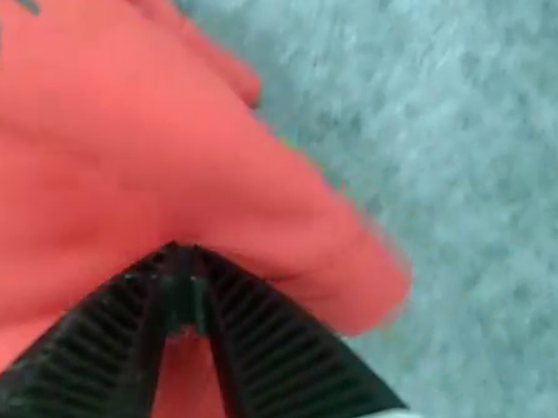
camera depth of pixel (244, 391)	91 millimetres
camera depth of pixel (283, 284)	135 millimetres
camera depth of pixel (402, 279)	144 millimetres
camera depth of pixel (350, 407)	89 millimetres
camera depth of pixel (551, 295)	158 millimetres
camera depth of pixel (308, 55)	123 millimetres
